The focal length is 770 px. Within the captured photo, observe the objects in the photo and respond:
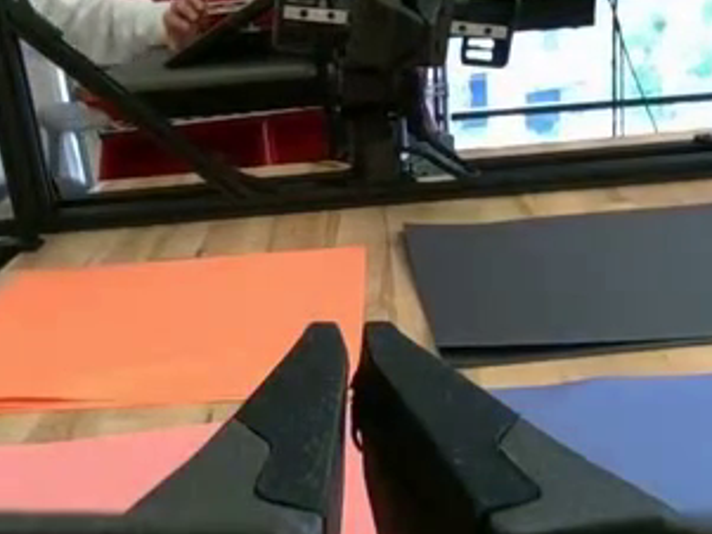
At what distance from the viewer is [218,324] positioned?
0.54 meters

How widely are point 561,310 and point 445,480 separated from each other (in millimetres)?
473

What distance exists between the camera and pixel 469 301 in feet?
1.78

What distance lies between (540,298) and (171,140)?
0.39 metres

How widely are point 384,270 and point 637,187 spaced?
0.955ft

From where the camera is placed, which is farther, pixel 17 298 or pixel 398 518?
pixel 17 298

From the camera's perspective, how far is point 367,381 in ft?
0.30

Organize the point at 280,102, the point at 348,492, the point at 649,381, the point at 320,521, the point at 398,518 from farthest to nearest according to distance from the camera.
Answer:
the point at 280,102 → the point at 649,381 → the point at 348,492 → the point at 398,518 → the point at 320,521

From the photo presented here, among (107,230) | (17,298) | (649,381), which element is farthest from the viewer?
(107,230)

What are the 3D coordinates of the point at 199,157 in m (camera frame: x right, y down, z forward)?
(-0.157, -0.110, 0.752)

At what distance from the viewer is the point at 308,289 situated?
585 millimetres

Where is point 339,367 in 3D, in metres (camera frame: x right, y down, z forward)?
(-0.002, 0.011, 0.089)

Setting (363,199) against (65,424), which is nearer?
(65,424)

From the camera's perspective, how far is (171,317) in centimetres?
55.3

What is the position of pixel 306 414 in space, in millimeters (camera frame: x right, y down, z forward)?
(-5, 14, 76)

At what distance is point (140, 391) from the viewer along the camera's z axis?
462 millimetres

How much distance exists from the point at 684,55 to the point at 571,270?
131.84 inches

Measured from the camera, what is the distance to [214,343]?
514mm

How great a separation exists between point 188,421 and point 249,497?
386 mm

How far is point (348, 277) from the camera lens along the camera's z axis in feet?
1.96

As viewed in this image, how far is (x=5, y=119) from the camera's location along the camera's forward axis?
27.39 inches

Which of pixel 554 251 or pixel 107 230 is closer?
pixel 554 251

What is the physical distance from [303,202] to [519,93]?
9.458 feet
